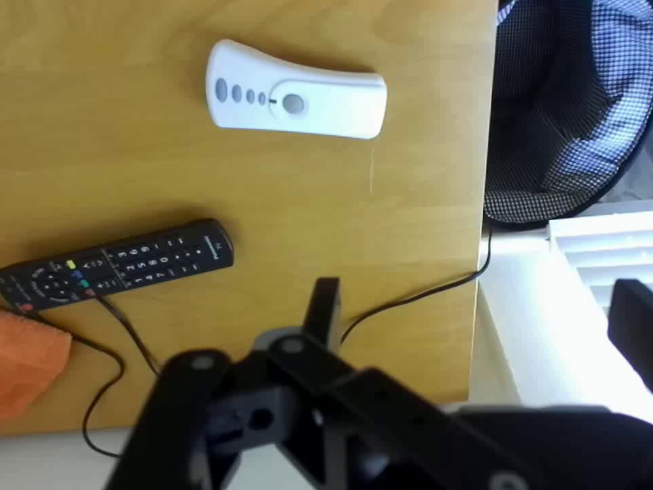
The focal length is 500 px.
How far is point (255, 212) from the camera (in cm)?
45.3
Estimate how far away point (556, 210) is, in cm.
81.1
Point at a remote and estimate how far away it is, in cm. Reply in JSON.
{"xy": [186, 250], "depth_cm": 44.0}
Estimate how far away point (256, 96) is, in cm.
36.3
